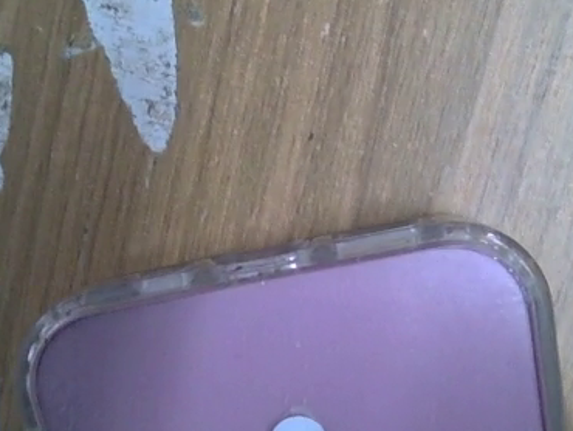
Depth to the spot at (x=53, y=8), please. ~8.8 centimeters
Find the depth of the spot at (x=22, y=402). ~8.7 centimeters
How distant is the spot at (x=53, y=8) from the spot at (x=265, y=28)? ~2.9 centimeters
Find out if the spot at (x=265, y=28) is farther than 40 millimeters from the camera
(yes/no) yes
